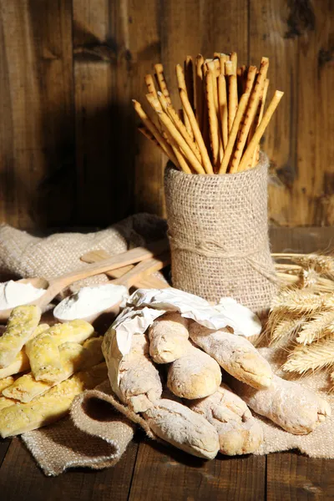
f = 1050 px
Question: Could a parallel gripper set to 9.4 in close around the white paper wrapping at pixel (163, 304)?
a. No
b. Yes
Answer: b. Yes

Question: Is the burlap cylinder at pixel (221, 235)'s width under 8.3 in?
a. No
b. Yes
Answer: b. Yes

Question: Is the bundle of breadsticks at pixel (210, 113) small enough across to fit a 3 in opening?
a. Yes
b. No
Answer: b. No

